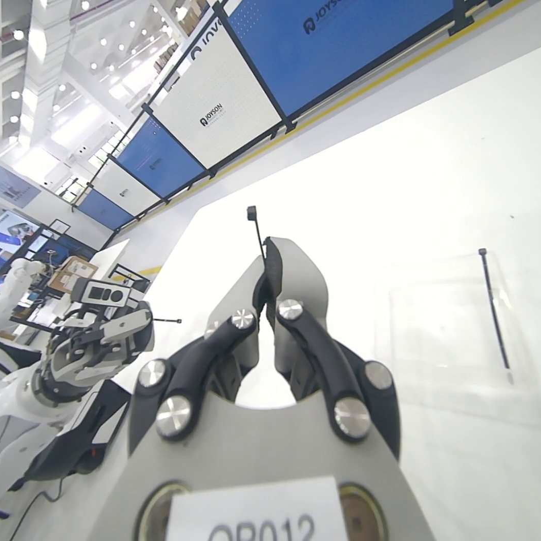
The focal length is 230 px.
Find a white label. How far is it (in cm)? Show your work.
Location: (303, 510)
Opposite edges: (170, 508), (340, 508)
Size in the image = 340 - 170 = 170 px
True size ≈ 3.4 cm
Depth = focal length * true size / size in the image = 230 * 3.4 / 170 = 4.6 cm
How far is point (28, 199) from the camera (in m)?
3.951
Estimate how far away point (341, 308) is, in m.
0.285
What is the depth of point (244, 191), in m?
0.679
